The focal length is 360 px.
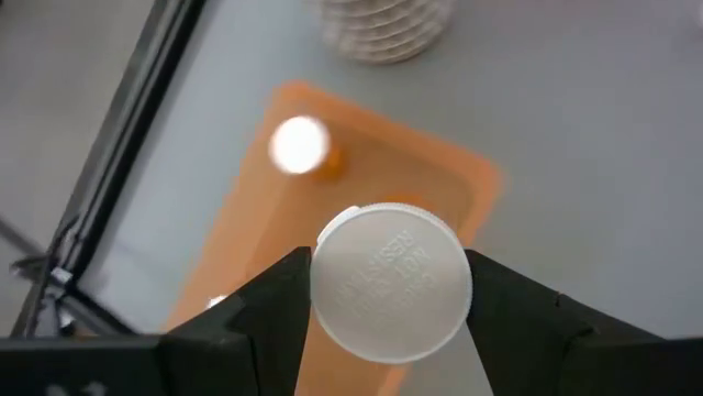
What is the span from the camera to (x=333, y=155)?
0.318 m

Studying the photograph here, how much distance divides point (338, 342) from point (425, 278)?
3.1cm

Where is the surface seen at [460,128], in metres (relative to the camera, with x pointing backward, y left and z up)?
(-0.307, -0.092, 0.063)

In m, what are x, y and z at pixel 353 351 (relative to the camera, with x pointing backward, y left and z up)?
(-0.100, 0.000, -0.042)

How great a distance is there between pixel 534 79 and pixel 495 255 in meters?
0.150

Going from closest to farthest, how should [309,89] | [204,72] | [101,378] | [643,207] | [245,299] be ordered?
1. [101,378]
2. [245,299]
3. [643,207]
4. [309,89]
5. [204,72]

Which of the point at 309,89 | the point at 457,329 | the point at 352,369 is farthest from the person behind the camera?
the point at 309,89

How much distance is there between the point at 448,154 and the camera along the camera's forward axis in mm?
308

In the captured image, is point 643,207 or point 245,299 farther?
point 643,207

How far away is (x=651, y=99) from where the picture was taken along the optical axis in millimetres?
271

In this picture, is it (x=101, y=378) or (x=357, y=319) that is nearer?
(x=101, y=378)

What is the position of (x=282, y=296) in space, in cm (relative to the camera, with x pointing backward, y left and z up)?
(-7.5, 1.5, -2.0)

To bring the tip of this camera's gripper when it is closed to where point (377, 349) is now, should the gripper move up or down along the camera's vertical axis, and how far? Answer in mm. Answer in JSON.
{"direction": "down", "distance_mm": 22}

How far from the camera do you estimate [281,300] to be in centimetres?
7.4

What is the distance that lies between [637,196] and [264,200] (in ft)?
1.034

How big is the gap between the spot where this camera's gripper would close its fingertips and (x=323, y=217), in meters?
0.225

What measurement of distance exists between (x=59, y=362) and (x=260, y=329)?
3.2 centimetres

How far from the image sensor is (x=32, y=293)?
0.385m

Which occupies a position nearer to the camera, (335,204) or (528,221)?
(528,221)

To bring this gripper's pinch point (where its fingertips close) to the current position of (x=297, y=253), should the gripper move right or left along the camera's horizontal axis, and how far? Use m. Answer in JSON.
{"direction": "left", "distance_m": 0.027}

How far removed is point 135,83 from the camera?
39.4cm

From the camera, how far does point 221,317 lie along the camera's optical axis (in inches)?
2.53

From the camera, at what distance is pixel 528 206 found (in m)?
0.288

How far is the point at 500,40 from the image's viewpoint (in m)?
0.304

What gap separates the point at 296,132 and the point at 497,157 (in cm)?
16.7

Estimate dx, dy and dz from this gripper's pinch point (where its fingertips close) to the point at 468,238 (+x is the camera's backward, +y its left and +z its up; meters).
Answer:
(-0.189, -0.085, -0.012)
